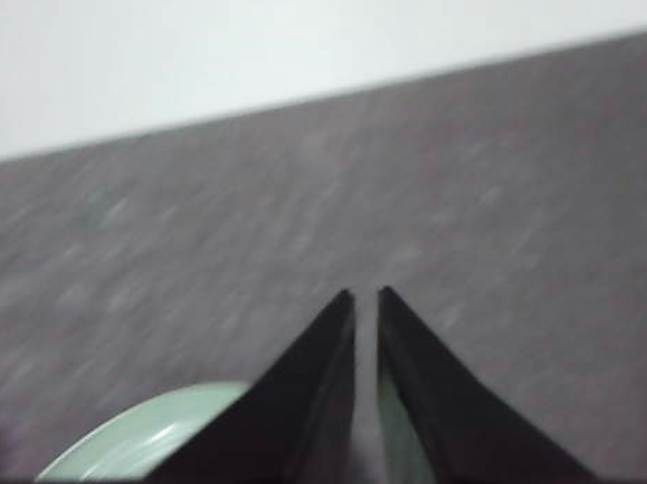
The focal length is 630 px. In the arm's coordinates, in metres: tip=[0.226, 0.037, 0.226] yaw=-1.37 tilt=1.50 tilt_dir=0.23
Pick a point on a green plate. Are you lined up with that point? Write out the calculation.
Green plate: at (131, 442)
Where the gripper would land if lowered straight down: below the image
Gap right in the image ≈ -0.206 m
Gap up in the image ≈ 0.164 m
Image right, in the arm's axes = (cos(yaw), sin(yaw)) = (cos(-1.37), sin(-1.37)) = (0.199, -0.980)
Image up, in the arm's axes = (-sin(yaw), cos(yaw)) = (0.980, 0.199)
Move = gap right * image right + gap up * image up = -0.206 * (0.199, -0.980) + 0.164 * (0.980, 0.199) = (0.120, 0.235) m
New position = tip + move = (0.226, 0.037) + (0.120, 0.235) = (0.346, 0.272) m
Length of the move = sqrt(0.120^2 + 0.235^2) = 0.264 m
Lined up (within 0.02 m)? 0.264 >= 0.02, so no
